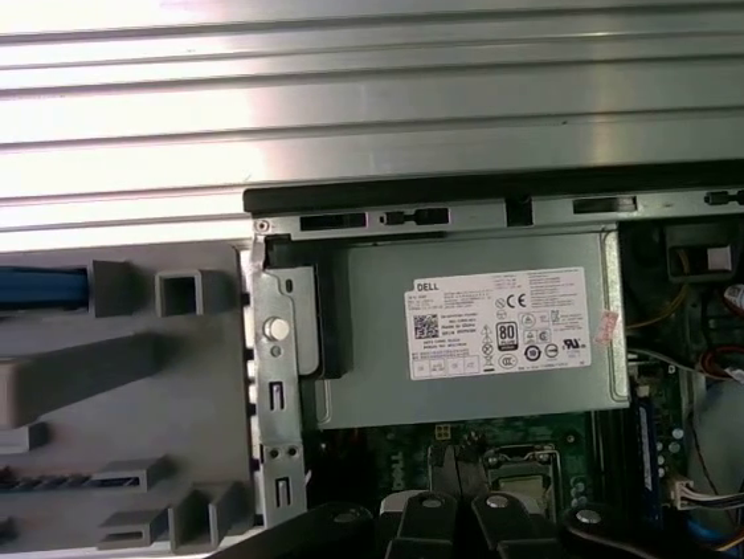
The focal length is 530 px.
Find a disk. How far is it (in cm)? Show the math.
Location: (40, 284)
Edge pixels: (45, 268), (45, 309)
Apparent size = 309 − 268 = 41 px
Physical size ≈ 2.4 cm
Depth = focal length × physical size / apparent size = 530 × 2.4 / 41 = 31.0 cm
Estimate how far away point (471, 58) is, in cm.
38.6
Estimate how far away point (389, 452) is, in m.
0.36
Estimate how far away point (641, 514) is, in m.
0.34
